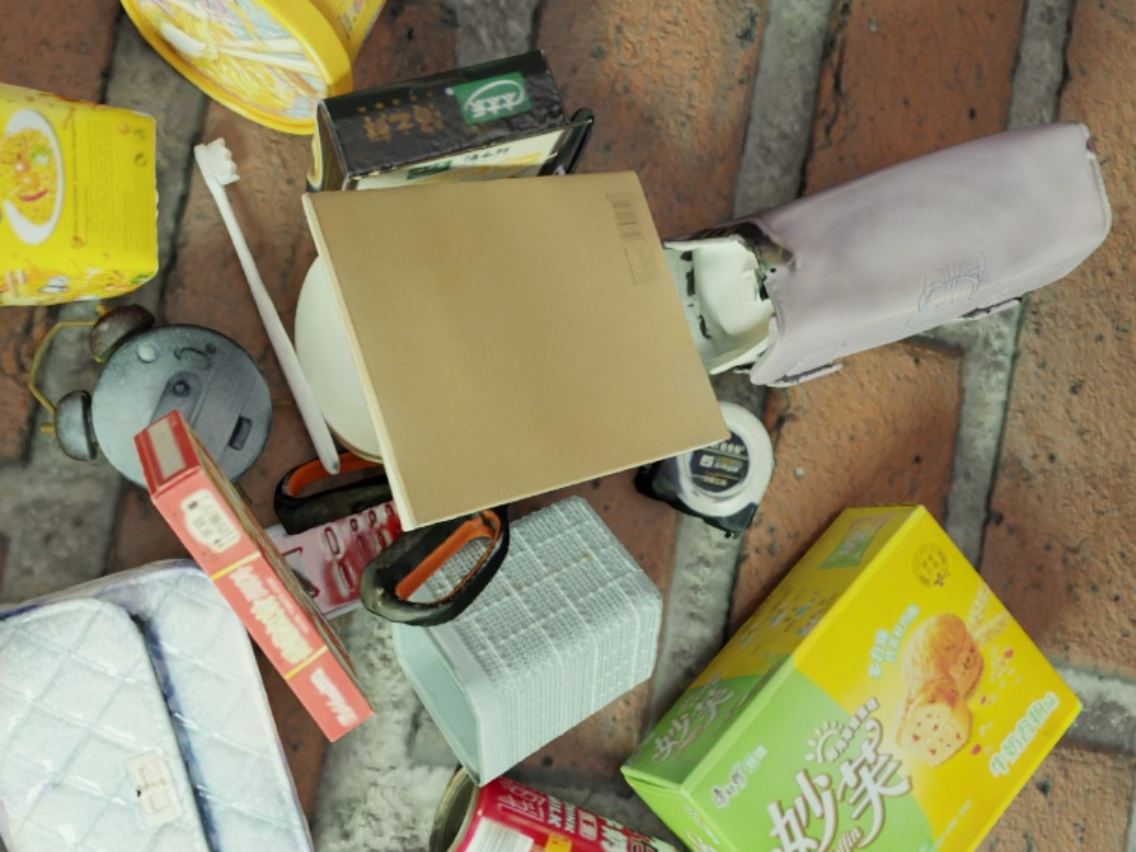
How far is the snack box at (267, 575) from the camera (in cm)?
63.0
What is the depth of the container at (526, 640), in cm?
68.5
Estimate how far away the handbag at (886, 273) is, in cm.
72.4
